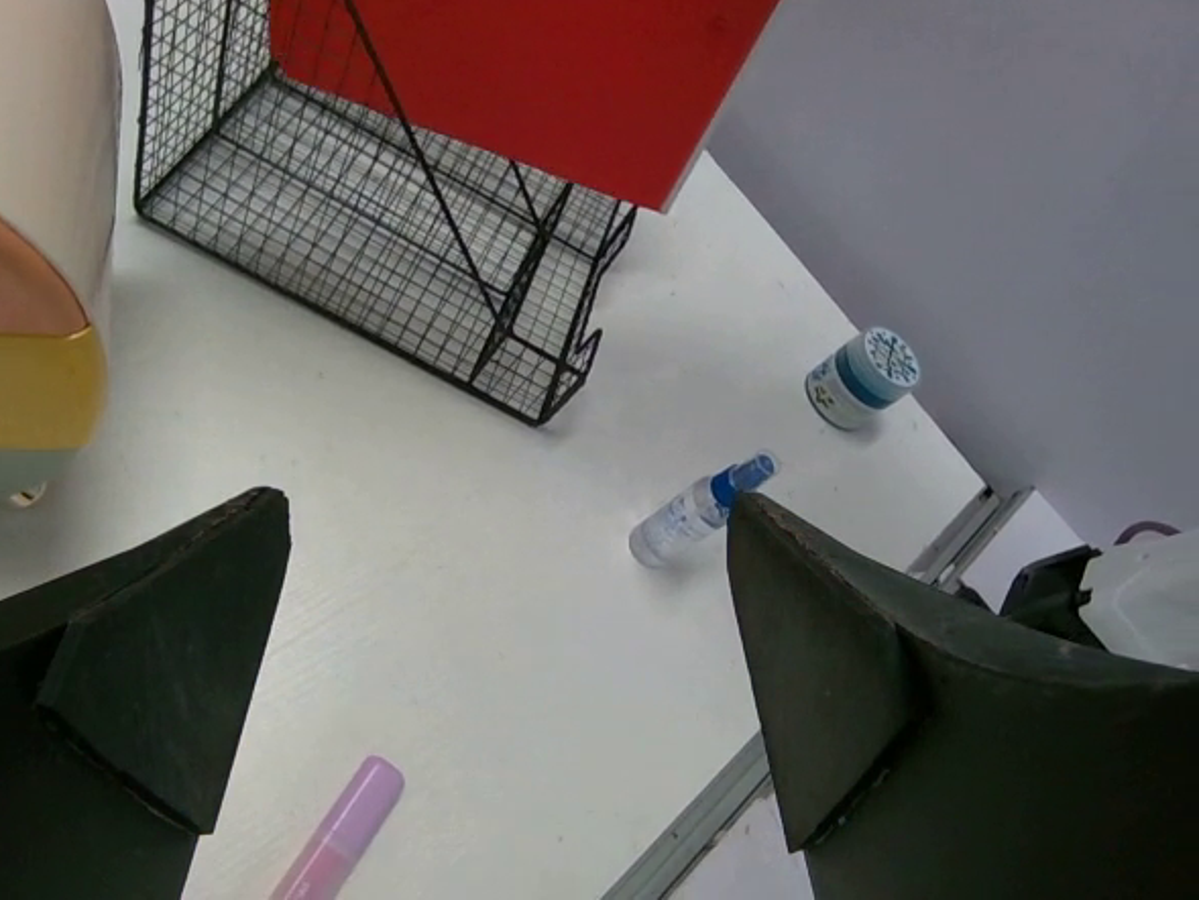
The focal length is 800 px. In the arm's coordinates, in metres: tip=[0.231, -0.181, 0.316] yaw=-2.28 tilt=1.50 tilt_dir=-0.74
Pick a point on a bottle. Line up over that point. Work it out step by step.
Bottle: at (695, 514)
Where the gripper would land: (246, 785)
Gap right in the picture: about 0.222 m
Gap up in the picture: about 0.160 m
Picture right, in the arm's axes = (cos(yaw), sin(yaw)) = (cos(-2.28), sin(-2.28)) = (-0.651, -0.759)
Picture up, in the arm's axes = (-sin(yaw), cos(yaw)) = (0.759, -0.651)
Move = gap right * picture right + gap up * picture up = 0.222 * (-0.651, -0.759) + 0.160 * (0.759, -0.651) = (-0.023, -0.273) m
New position = tip + move = (0.231, -0.181) + (-0.023, -0.273) = (0.208, -0.454) m
Length of the move = sqrt((-0.023)^2 + (-0.273)^2) = 0.274 m
Lined up already (within 0.02 m)? 0.274 >= 0.02, so no
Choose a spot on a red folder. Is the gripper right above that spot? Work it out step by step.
Red folder: at (577, 49)
Where the gripper would land: (246, 785)
Gap right in the picture: about 0.064 m
Gap up in the picture: about 0.320 m
Picture right, in the arm's axes = (cos(yaw), sin(yaw)) = (cos(-2.28), sin(-2.28)) = (-0.651, -0.759)
Picture up, in the arm's axes = (-sin(yaw), cos(yaw)) = (0.759, -0.651)
Move = gap right * picture right + gap up * picture up = 0.064 * (-0.651, -0.759) + 0.320 * (0.759, -0.651) = (0.201, -0.257) m
New position = tip + move = (0.231, -0.181) + (0.201, -0.257) = (0.432, -0.438) m
Length of the move = sqrt(0.201^2 + (-0.257)^2) = 0.326 m
Lined up (within 0.02 m)? 0.326 >= 0.02, so no
